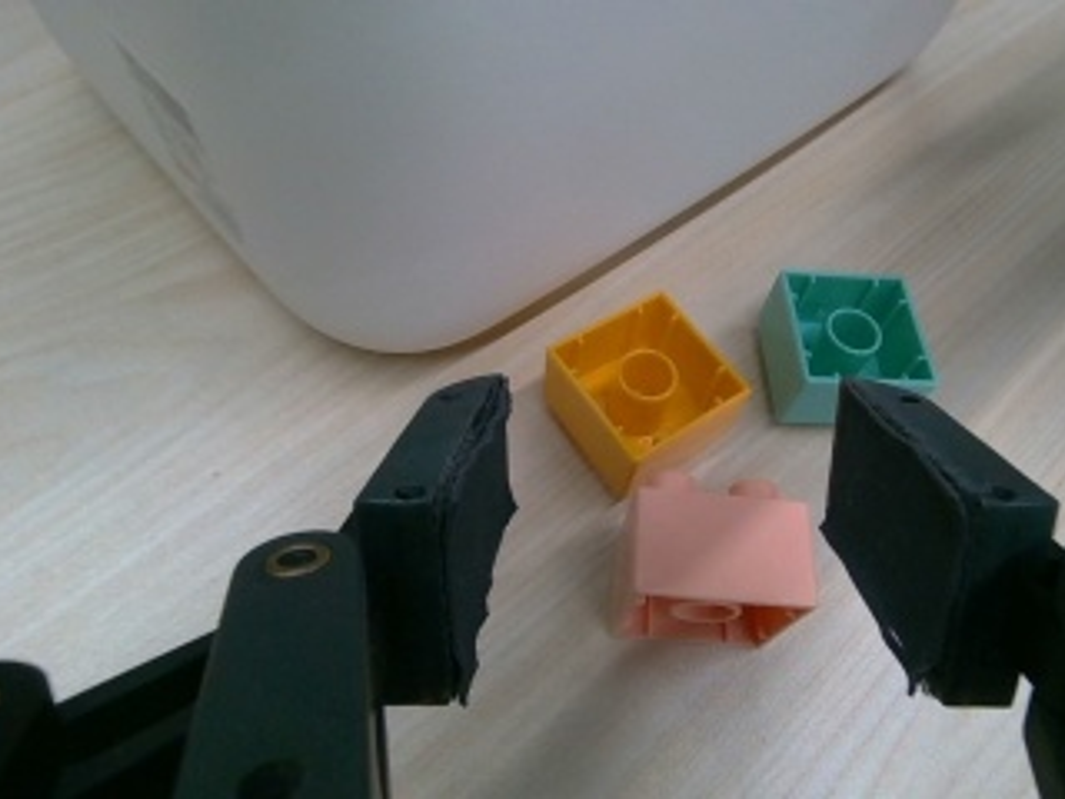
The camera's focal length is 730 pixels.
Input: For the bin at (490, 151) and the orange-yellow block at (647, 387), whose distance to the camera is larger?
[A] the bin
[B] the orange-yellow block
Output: B
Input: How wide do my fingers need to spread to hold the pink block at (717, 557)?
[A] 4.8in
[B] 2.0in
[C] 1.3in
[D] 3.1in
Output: C
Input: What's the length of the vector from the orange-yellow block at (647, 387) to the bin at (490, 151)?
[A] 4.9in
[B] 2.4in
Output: B
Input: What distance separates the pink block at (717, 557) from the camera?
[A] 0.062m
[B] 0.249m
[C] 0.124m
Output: C
